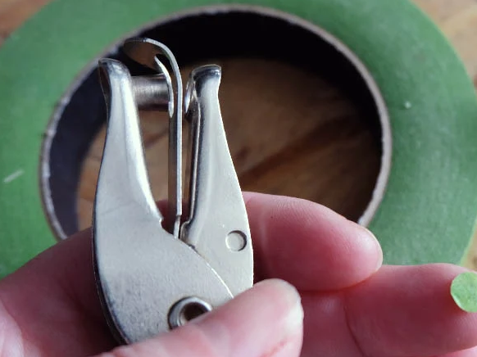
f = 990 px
Camera-to-inner hole of tape roll at <262, 115> range? [cm]
22.3
How long is the inner hole of tape roll at <262, 115>, as best you can tell? [cm]
7.5
